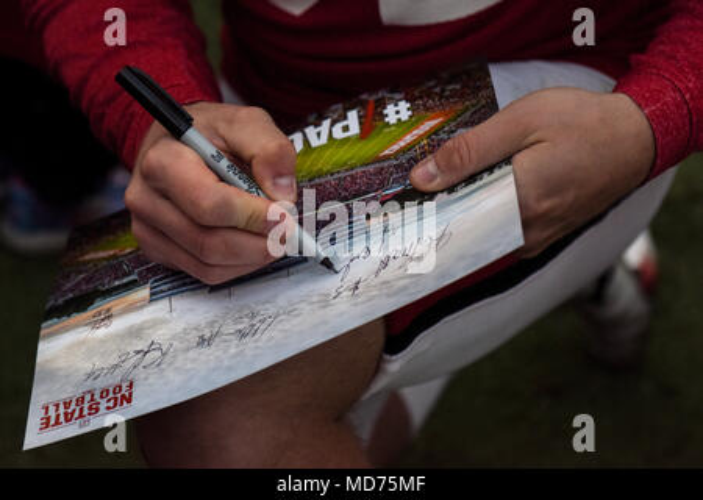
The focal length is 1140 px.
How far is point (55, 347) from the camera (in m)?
0.52
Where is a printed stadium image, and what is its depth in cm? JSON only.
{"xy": [319, 167], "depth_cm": 53.2}
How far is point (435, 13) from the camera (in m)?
0.54
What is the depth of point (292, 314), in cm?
49.2
